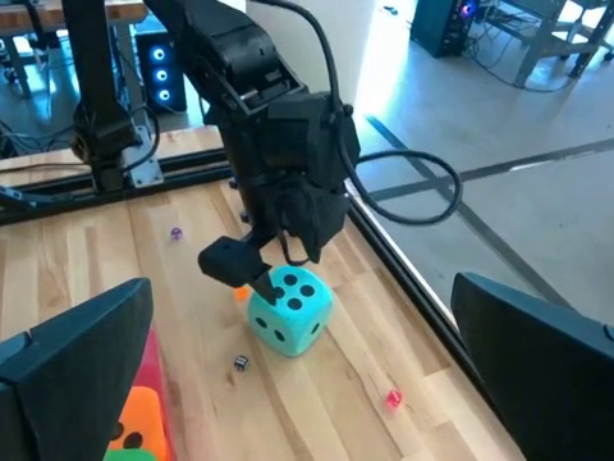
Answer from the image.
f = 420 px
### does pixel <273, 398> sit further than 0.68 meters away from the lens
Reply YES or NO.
NO

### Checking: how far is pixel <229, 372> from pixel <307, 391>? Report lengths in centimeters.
Approximately 9.7 centimeters

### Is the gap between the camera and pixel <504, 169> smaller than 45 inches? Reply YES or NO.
NO

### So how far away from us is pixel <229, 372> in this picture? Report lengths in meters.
Approximately 0.505 meters

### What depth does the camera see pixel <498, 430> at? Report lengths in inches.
Approximately 19.5 inches

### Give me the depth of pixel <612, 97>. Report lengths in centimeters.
Approximately 314.7 centimeters

